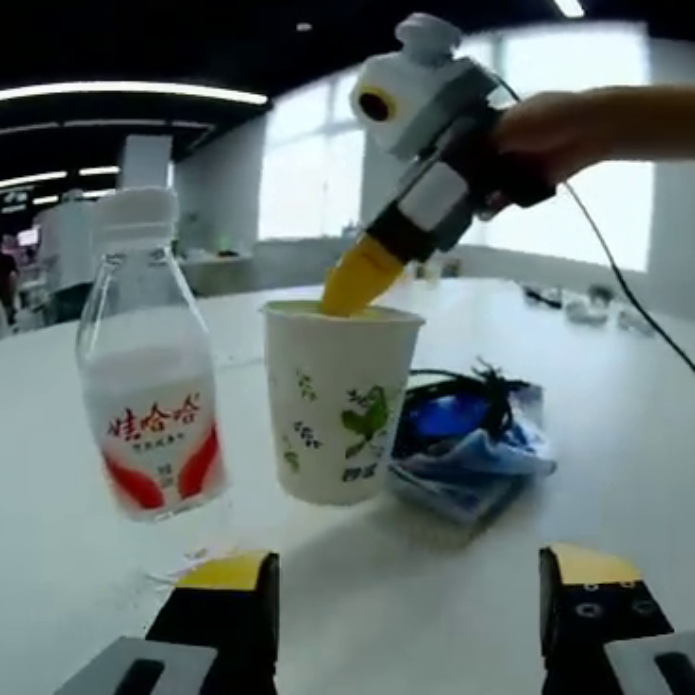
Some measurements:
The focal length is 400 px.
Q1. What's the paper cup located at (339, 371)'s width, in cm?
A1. Around 5.6 centimetres.

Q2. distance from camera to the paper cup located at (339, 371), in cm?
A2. Around 15.6 centimetres.

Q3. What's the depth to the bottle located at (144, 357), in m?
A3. Around 0.112 metres.

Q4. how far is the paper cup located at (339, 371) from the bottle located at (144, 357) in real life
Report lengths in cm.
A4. Around 7.4 centimetres.

